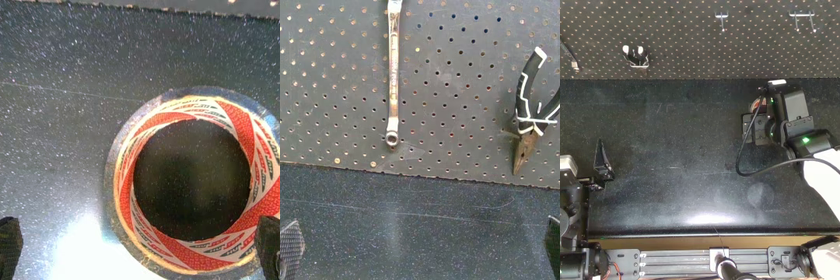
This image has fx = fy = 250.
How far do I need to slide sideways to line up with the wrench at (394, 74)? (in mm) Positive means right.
-44
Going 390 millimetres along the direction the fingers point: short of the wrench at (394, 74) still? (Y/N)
N
